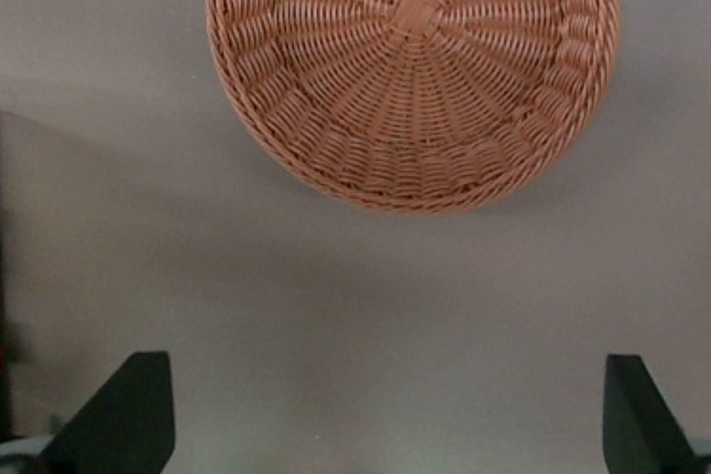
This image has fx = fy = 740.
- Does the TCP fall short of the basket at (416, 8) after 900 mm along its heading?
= no
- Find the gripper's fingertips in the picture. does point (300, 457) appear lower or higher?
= lower
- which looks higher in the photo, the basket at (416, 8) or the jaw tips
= the basket at (416, 8)
